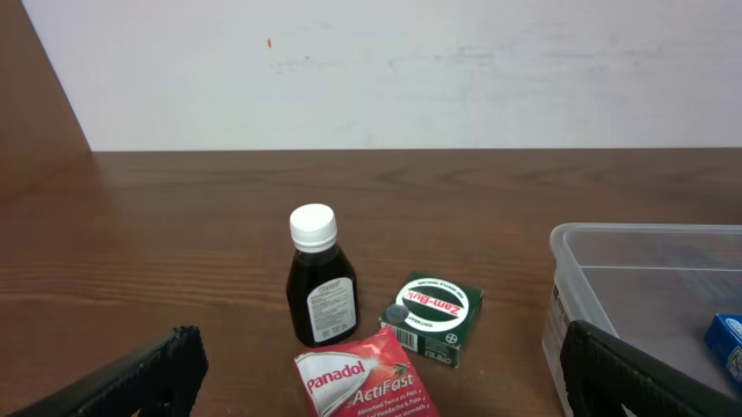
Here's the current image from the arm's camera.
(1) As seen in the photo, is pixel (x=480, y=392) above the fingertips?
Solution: No
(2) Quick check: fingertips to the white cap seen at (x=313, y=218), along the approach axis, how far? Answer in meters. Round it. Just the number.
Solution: 0.15
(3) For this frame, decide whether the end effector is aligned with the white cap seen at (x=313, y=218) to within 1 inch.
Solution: No
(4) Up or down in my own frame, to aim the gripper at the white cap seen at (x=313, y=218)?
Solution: down
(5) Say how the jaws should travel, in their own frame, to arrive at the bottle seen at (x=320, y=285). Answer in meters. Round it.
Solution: left: 0.04, down: 0.09, forward: 0.14
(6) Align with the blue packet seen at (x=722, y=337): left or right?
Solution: right
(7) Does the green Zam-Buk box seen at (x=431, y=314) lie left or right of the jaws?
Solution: right
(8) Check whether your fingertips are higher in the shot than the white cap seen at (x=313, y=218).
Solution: No
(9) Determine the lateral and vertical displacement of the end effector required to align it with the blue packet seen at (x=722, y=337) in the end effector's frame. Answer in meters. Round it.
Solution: right: 0.24, down: 0.12
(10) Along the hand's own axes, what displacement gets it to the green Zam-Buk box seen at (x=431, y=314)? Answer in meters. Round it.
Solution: right: 0.04, down: 0.12, forward: 0.15
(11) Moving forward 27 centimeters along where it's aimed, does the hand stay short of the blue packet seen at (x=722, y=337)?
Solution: No
